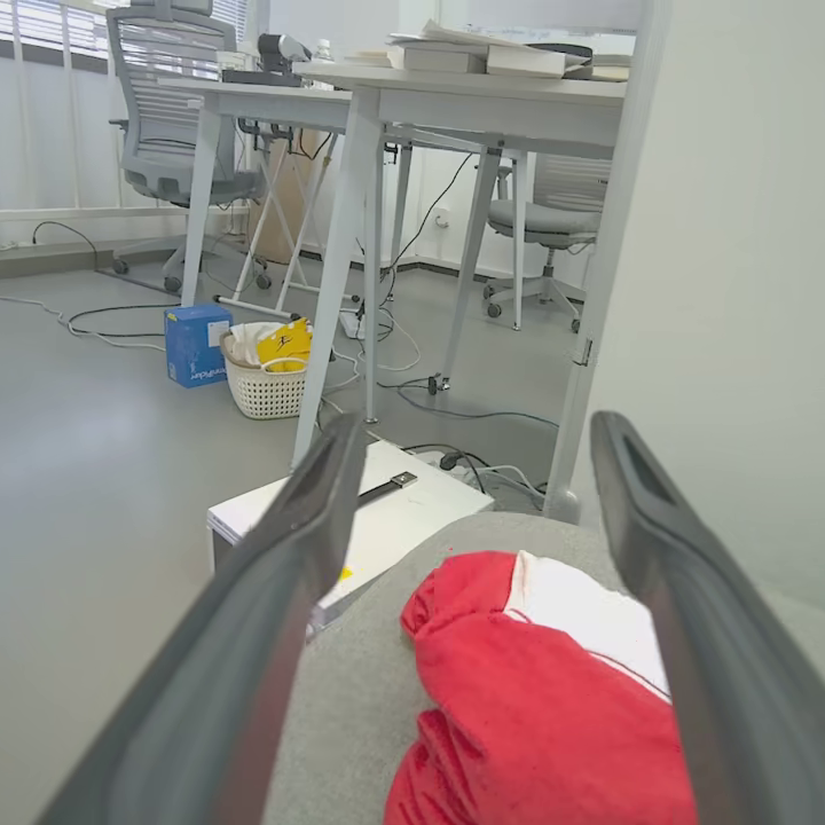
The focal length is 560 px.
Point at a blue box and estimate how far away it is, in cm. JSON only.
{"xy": [194, 345], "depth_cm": 150.5}
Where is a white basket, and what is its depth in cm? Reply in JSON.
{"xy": [262, 382], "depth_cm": 136.4}
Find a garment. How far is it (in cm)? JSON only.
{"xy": [539, 700], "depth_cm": 23.4}
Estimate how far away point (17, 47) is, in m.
2.110
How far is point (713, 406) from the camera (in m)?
0.633
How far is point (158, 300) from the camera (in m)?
2.284
